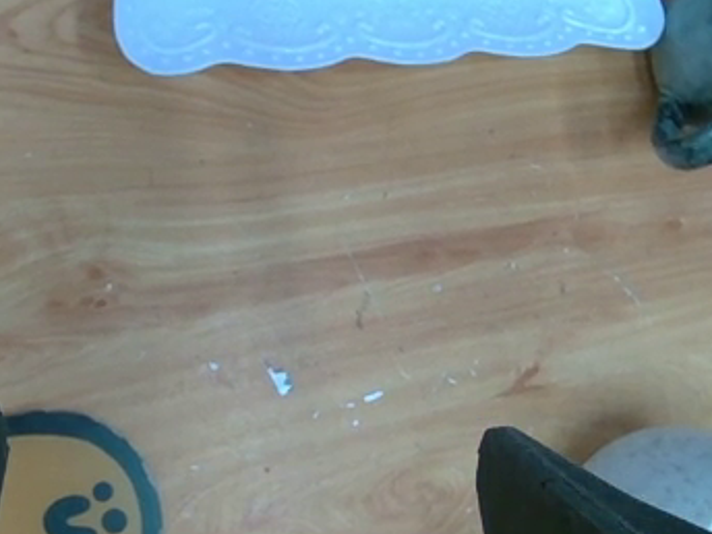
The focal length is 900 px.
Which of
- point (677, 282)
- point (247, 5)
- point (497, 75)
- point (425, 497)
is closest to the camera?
point (247, 5)

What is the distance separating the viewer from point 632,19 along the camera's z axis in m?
0.414

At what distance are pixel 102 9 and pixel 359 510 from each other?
224 millimetres

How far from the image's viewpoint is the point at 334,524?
1.193ft

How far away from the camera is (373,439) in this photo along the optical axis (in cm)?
37.3

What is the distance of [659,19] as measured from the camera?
415 mm

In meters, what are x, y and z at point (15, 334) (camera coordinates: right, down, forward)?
(-0.125, 0.024, 0.313)

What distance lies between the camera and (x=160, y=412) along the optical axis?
335 millimetres

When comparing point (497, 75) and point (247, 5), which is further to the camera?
point (497, 75)

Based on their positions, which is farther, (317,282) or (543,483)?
(317,282)

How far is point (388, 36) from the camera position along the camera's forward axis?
1.208ft

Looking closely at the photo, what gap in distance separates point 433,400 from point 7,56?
220 mm

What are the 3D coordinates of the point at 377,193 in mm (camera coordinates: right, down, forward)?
(8, -30, 381)

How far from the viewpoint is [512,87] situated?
413mm

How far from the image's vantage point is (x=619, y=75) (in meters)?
0.440

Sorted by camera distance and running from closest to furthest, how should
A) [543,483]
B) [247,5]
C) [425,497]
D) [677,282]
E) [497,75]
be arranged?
1. [543,483]
2. [247,5]
3. [425,497]
4. [497,75]
5. [677,282]

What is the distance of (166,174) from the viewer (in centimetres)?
34.2

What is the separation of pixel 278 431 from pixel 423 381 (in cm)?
6.8

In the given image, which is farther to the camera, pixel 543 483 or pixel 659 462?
pixel 659 462

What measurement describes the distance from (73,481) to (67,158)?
0.120m

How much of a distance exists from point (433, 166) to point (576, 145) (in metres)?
0.076

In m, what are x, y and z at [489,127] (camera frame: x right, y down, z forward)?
(0.057, -0.061, 0.407)

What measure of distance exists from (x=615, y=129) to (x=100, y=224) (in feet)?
0.804
